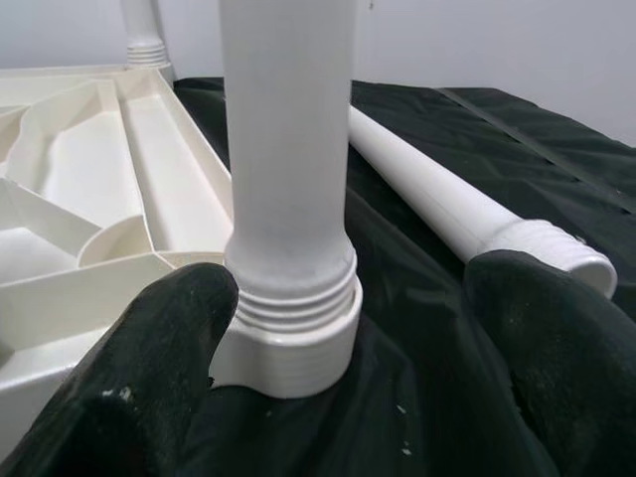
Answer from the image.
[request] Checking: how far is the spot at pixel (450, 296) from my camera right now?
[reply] 18.2 centimetres.
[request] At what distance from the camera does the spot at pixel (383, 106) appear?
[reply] 53.6 centimetres.
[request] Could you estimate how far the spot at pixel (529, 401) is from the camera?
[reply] 7.7 centimetres.
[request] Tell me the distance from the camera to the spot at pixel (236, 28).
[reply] 8.9 centimetres.
